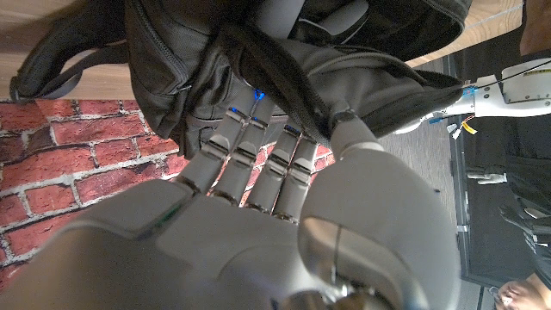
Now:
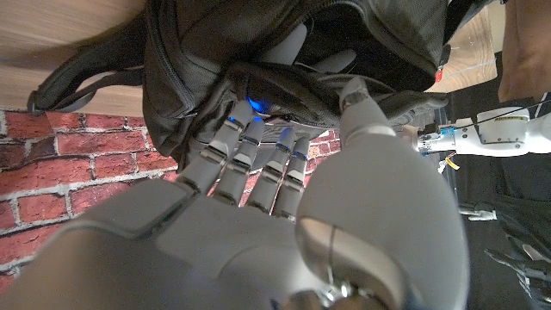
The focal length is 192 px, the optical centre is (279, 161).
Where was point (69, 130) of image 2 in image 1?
[63, 118]
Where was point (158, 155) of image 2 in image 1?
[159, 138]
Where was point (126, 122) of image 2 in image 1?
[121, 106]
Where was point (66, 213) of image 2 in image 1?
[75, 203]
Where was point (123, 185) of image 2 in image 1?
[127, 171]
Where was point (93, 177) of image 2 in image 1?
[96, 165]
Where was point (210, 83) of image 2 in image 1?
[201, 47]
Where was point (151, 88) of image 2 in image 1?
[138, 62]
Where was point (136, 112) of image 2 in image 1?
[130, 94]
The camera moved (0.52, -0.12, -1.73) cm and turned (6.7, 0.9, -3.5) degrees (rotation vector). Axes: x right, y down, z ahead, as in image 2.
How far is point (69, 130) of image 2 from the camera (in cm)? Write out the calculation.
Same point in image 1: (63, 118)
Lens distortion: small
Without the rotation = (63, 118) rotated by (-6.7, -0.9, 3.5) degrees = (64, 128)
Shift in x = 64 − 69 = -5 px, too small to triangulate
Estimated depth ≈ 49.3 cm
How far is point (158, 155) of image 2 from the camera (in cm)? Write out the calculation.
Same point in image 1: (159, 138)
Lens distortion: small
Without the rotation = (159, 138) rotated by (-6.7, -0.9, 3.5) degrees = (157, 153)
Shift in y = 153 − 155 = -2 px, too small to triangulate
Estimated depth ≈ 62.0 cm
